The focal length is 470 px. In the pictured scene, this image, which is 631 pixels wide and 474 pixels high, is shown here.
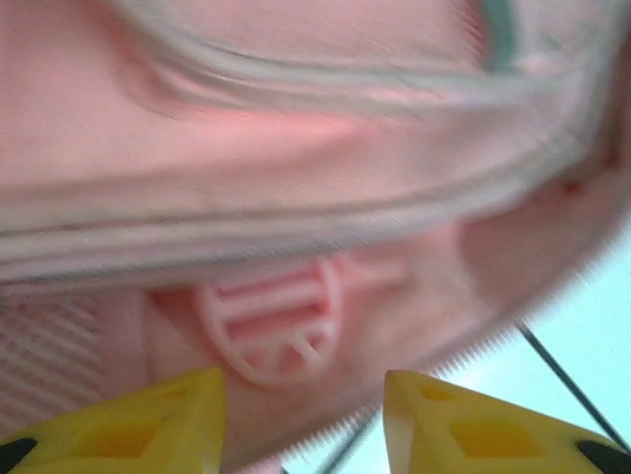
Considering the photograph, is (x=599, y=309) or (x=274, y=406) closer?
(x=274, y=406)

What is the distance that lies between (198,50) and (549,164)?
0.332ft

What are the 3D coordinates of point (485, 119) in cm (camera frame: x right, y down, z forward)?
(4.5, -3.1, 12.4)

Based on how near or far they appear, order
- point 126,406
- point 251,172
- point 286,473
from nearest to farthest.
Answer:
1. point 126,406
2. point 251,172
3. point 286,473

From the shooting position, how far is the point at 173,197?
9.0cm

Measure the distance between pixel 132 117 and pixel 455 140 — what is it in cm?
7.9

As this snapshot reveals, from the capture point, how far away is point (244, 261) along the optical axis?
0.098 metres

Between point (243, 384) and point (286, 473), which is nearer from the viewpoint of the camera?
point (243, 384)

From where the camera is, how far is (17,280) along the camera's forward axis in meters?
0.080

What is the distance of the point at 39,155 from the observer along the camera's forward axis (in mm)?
84

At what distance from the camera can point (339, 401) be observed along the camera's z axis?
106 mm

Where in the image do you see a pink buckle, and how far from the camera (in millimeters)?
(273, 333), 105 millimeters

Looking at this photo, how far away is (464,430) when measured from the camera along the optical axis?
7.3 centimetres

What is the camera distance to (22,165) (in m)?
0.083

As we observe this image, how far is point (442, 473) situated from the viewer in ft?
0.203

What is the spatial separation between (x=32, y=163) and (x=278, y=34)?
0.182 ft

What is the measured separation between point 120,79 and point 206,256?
0.039m

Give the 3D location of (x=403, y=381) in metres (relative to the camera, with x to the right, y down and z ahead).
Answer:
(0.016, 0.026, 0.085)
